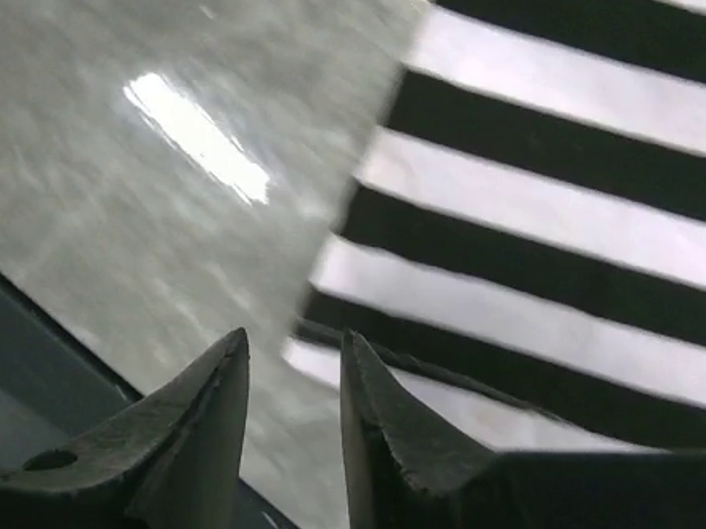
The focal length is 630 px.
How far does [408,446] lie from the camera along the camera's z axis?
0.267ft

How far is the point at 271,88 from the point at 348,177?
0.037 metres

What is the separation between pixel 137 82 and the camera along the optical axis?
0.200 meters

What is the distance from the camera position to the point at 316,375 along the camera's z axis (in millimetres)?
221

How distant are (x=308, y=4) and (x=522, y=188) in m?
0.087

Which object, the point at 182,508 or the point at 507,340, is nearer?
the point at 182,508

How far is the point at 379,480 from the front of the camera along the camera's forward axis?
0.214ft

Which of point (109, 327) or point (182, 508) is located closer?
point (182, 508)

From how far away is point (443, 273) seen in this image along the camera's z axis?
20.9 centimetres

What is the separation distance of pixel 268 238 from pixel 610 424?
0.431ft

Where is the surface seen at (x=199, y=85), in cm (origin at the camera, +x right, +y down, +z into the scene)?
(-4.9, -5.7, 19.9)

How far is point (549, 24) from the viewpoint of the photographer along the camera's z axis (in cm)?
18.9

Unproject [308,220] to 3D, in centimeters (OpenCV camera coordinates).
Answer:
(-1.5, -1.4, 20.8)

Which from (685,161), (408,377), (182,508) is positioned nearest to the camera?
(182,508)

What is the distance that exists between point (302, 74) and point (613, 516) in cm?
18.2

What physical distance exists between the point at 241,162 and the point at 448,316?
0.279 feet

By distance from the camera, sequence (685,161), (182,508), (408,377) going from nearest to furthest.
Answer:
(182,508) < (685,161) < (408,377)

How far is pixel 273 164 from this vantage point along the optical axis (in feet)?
0.669

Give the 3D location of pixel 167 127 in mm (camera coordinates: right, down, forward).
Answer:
(-61, -45, 203)

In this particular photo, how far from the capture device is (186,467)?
0.080 m

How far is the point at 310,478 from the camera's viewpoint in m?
0.232

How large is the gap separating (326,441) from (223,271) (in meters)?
0.072
